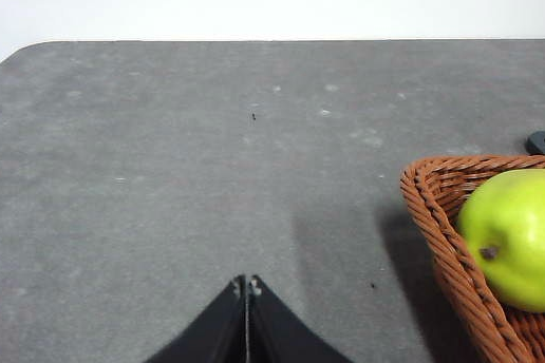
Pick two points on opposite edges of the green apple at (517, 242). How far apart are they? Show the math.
True size ≈ 7.2 cm
Edge pixels: (517, 170), (517, 307)
Apparent size = 307 - 170 = 137 px
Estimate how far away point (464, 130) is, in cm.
47.9
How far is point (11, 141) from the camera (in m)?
0.466
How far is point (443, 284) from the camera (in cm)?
24.9
